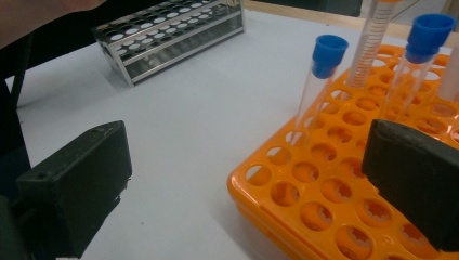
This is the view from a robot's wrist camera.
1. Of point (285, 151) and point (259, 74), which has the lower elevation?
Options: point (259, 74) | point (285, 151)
point (259, 74)
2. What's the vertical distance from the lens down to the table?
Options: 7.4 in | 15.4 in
7.4 in
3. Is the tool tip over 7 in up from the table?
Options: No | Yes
No
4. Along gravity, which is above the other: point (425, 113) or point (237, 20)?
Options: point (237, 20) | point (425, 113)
point (425, 113)
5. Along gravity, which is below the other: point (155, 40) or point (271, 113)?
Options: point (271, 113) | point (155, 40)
point (271, 113)
